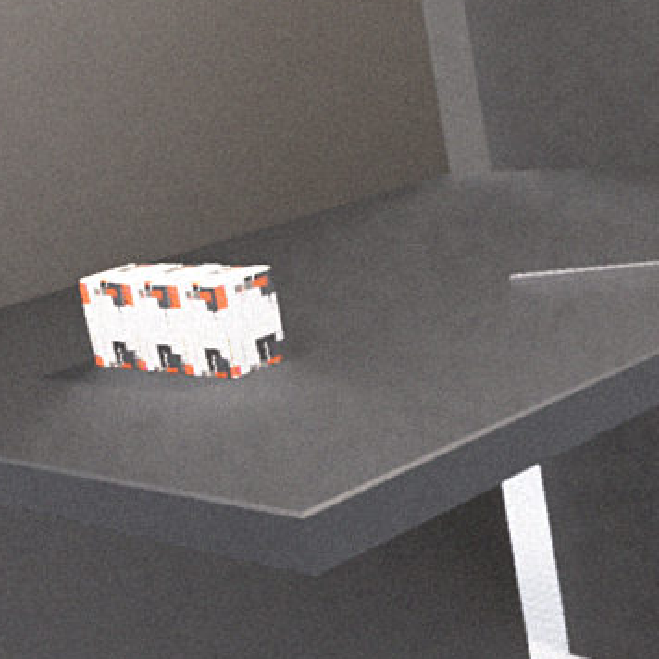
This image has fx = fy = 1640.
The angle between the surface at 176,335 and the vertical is 0°.
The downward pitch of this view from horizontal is 12°.
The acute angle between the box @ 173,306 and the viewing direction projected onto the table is 40°.
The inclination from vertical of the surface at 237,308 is 0°.
